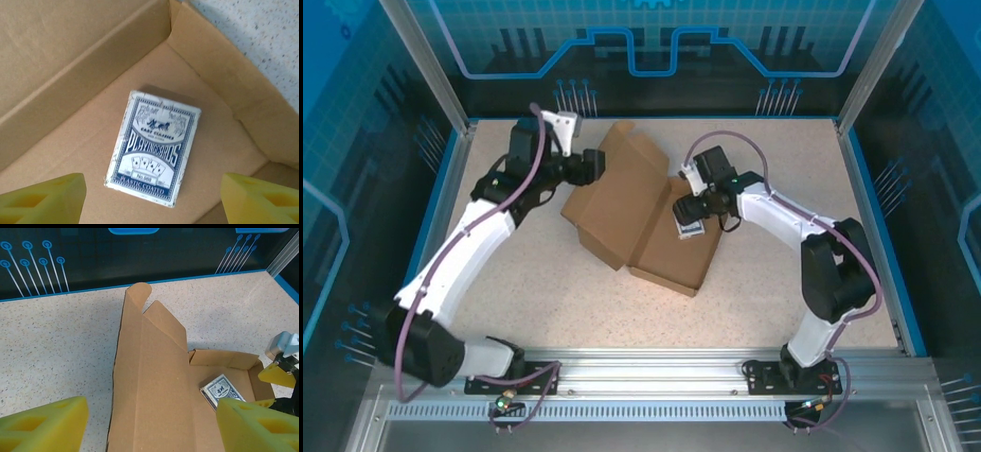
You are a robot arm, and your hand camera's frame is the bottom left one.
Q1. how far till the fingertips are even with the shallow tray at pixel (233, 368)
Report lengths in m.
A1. around 0.303 metres

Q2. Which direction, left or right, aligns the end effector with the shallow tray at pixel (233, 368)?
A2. right

